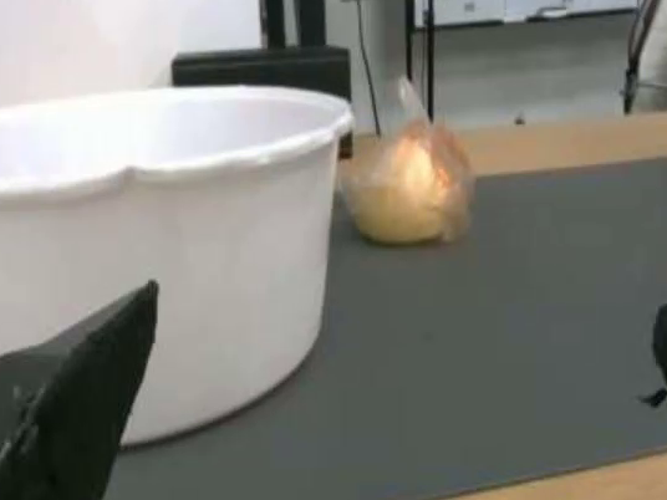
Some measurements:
Of the spot at (77, 406) and the knotted bag, which has the smaller depth?
Should be the spot at (77, 406).
What's the distance to the spot at (239, 460) from the camera position?
0.258 metres from the camera.
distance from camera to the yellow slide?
I can't tell, because I don't see any yellow slide.
Point to the bowl.
(120, 240)
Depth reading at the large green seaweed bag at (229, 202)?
I don't see a large green seaweed bag.
